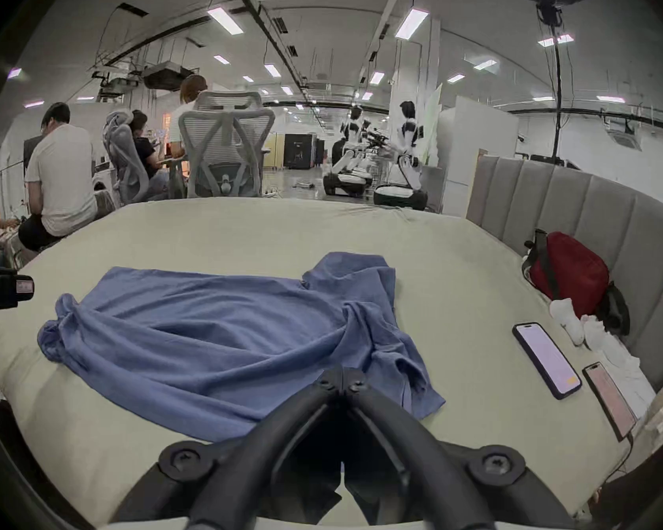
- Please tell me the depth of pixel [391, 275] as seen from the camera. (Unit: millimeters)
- 371 millimeters
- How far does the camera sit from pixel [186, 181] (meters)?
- 1.264 meters
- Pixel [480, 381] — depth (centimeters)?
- 21.7 centimeters
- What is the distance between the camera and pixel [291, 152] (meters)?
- 6.325 meters
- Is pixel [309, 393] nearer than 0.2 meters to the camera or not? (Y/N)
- Y
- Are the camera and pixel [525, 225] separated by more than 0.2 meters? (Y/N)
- Y
